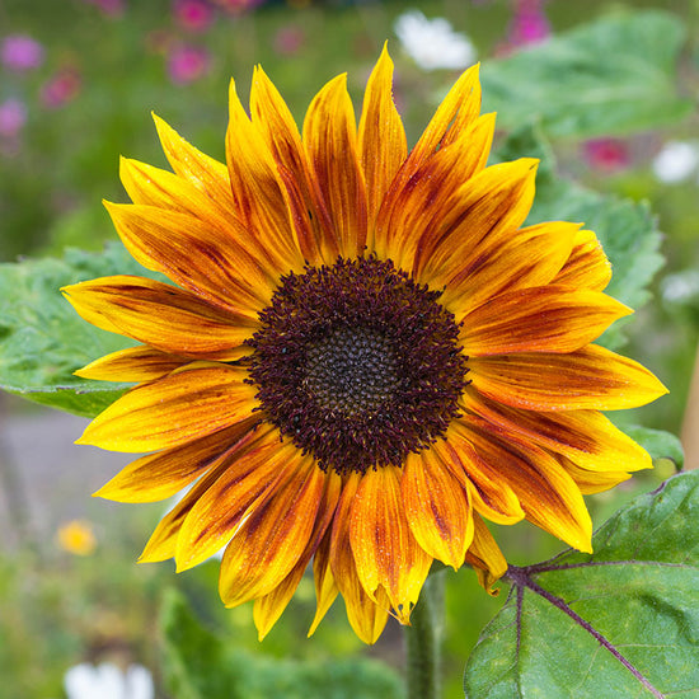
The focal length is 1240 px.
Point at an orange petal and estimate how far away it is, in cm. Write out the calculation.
Pixel: (566, 380)
Opposite edges: (469, 375), (665, 388)
Size in pixels = √((665 − 469)² + (388 − 375)²) = 196 px
True size ≈ 4.5 cm
Distance from the camera = focal length × true size ÷ size in pixels = 1240 × 4.5 ÷ 196 = 28.5 cm
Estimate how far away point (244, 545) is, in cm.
29.3
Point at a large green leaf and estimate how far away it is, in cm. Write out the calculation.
Pixel: (594, 78)
Opposite edges: (484, 101), (675, 62)
Size in pixels = √((675 − 484)² + (101 − 62)²) = 195 px
True size ≈ 8.0 cm
Distance from the camera = focal length × true size ÷ size in pixels = 1240 × 8.0 ÷ 195 = 50.9 cm
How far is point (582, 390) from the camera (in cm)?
28.4
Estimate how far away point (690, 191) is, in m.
0.864
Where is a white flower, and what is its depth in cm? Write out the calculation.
Pixel: (434, 42)
Opposite edges: (395, 22), (473, 61)
Size in pixels = √((473 − 395)² + (61 − 22)²) = 87 px
True size ≈ 5.5 cm
Distance from the camera = focal length × true size ÷ size in pixels = 1240 × 5.5 ÷ 87 = 78.4 cm
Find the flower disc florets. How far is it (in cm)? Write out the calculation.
Pixel: (359, 364)
Opposite edges: (272, 298), (442, 432)
Size in pixels = √((442 − 272)² + (432 − 298)²) = 216 px
True size ≈ 5.5 cm
Distance from the camera = focal length × true size ÷ size in pixels = 1240 × 5.5 ÷ 216 = 31.6 cm
